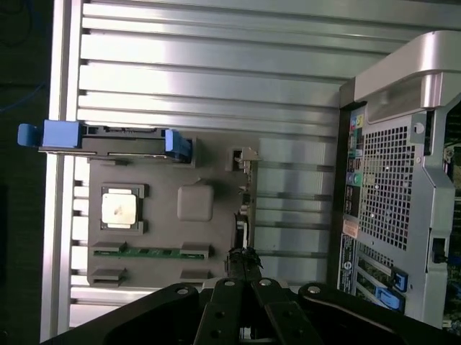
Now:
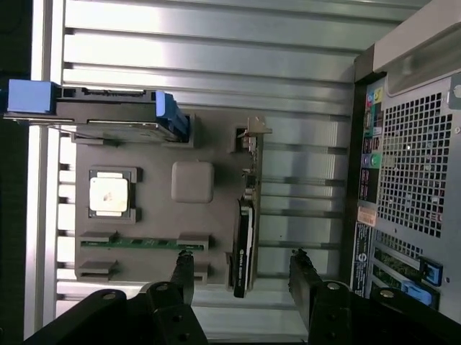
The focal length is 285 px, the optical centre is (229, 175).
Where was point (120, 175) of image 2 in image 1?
[129, 191]
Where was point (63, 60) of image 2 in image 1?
[78, 88]
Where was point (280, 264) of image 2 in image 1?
[274, 271]
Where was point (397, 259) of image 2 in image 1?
[377, 268]
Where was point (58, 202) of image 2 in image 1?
[73, 215]
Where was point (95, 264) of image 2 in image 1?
[106, 271]
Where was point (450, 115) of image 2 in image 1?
[413, 146]
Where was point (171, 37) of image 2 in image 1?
[175, 67]
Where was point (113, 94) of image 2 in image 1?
[129, 131]
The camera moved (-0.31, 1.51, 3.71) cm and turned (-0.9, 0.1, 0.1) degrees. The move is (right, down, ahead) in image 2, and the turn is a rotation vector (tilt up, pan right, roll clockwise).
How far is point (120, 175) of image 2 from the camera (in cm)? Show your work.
In image 1: (129, 191)
Lens distortion: small
Corrected for the turn = (129, 191) rotated by (0.9, -0.1, -0.1) degrees = (129, 187)
Shift in y = 187 - 175 = 12 px
Pixels from centre = 187 - 175 = 12 px
Depth = (focal length × move down - pixels from centre × move ahead) / shift = (285 × 1.51 - 12 × 3.71) / 12 = (430.35 - 44.52) / 12 = 385.83 / 12 = 32.2 cm
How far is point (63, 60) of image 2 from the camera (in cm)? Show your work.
In image 1: (78, 88)
Lens distortion: small
Corrected for the turn = (78, 88) rotated by (0.9, -0.1, -0.1) degrees = (76, 83)
Shift in y = 83 - 60 = 23 px
Pixels from centre = 83 - 175 = -92 px
Depth = (focal length × move down - pixels from centre × move ahead) / shift = (285 × 1.51 - (-92) × 3.71) / 23 = (430.35 - (-341.32)) / 23 = 771.67 / 23 = 33.6 cm
